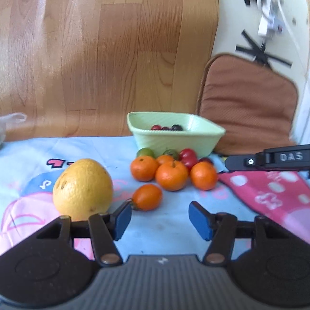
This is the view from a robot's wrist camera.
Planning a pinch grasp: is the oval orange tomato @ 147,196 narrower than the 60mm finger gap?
yep
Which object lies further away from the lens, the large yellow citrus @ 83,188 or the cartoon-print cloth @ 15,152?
cartoon-print cloth
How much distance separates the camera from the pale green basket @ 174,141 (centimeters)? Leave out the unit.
28.1
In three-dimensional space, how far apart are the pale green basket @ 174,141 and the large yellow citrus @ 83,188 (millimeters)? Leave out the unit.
172
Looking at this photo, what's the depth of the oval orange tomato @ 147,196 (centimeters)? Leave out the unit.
18.5
